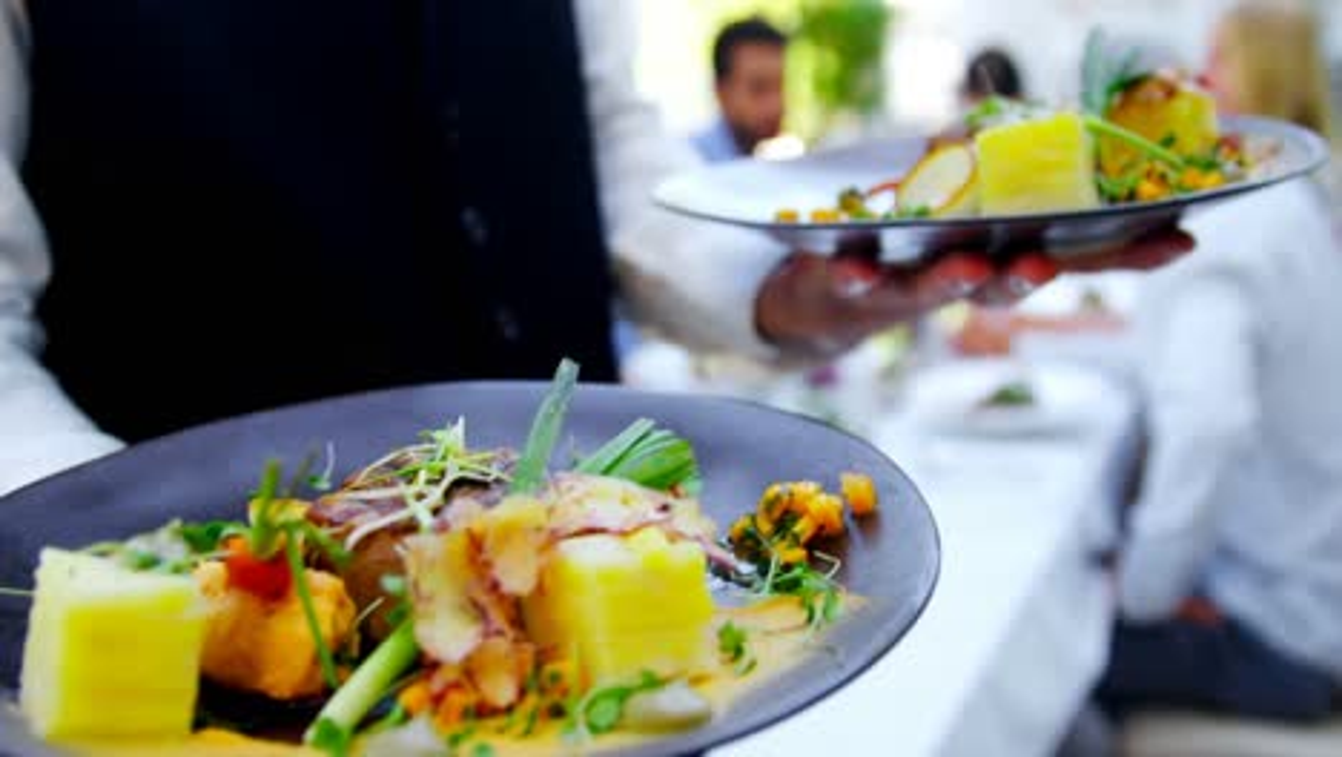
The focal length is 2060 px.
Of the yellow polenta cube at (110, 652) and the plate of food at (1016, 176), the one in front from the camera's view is the yellow polenta cube.
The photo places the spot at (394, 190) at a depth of 0.903 meters.
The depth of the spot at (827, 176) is 0.927 meters.
